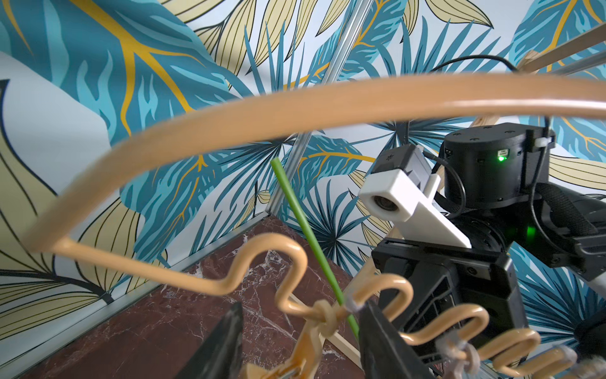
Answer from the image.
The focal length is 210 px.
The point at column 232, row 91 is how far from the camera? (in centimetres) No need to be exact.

~39 centimeters.

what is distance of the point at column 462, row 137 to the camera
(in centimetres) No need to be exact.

~20 centimeters.

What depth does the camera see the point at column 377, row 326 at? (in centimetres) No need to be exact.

~8 centimeters.

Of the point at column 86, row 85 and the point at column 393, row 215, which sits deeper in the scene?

The point at column 86, row 85.

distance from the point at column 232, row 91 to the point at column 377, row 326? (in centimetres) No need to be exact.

~41 centimeters.

